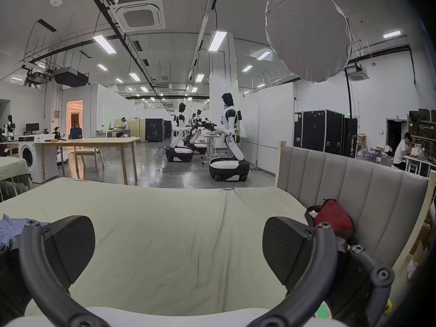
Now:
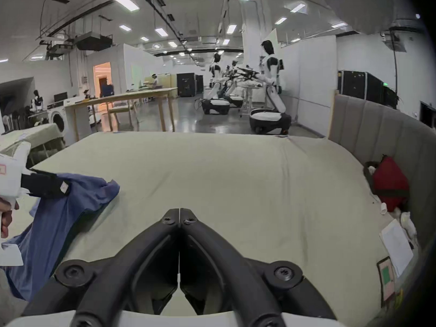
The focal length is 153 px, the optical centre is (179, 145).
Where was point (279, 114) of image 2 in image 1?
[237, 162]
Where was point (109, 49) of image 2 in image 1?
[84, 87]
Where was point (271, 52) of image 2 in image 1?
[230, 103]
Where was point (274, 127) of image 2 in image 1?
[232, 174]
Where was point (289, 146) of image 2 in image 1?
[232, 199]
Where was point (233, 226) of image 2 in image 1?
[159, 272]
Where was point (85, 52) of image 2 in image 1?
[62, 86]
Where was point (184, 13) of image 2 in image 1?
[157, 60]
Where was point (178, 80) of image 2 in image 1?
[146, 125]
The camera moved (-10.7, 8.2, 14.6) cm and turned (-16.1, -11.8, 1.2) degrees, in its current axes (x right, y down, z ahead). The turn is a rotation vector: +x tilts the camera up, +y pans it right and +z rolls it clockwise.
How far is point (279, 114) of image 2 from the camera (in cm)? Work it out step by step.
Match in image 1: (237, 162)
Lens distortion: too large to triangulate
Depth by eye ≈ 205.8 cm
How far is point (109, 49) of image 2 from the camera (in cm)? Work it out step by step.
Match in image 1: (84, 87)
Lens distortion: too large to triangulate
Depth by eye ≈ 587.4 cm
